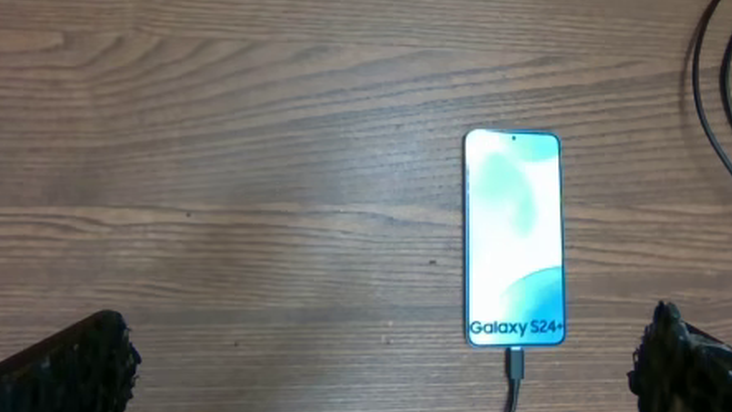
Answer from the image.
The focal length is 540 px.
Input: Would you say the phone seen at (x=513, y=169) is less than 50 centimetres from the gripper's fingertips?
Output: Yep.
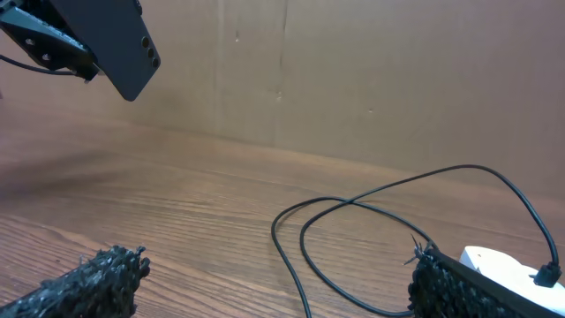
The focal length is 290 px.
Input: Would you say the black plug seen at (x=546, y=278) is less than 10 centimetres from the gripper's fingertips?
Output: Nope.
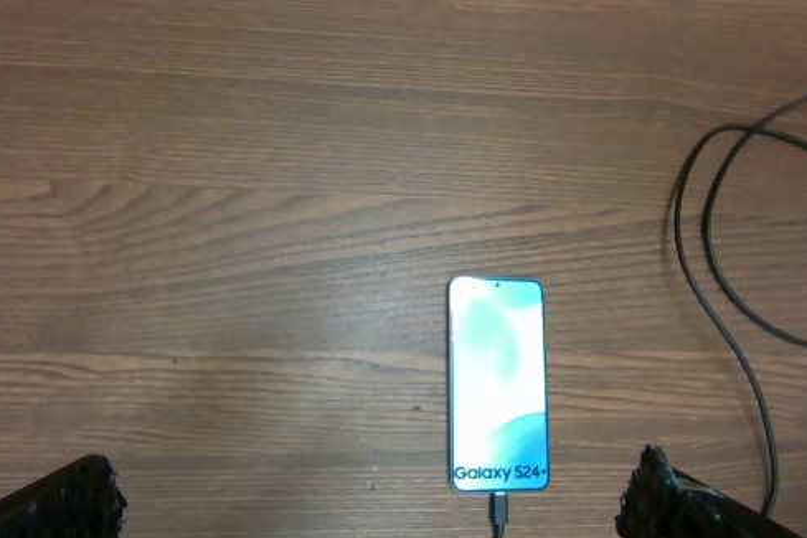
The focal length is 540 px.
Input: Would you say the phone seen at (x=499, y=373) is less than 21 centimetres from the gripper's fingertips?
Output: Nope.
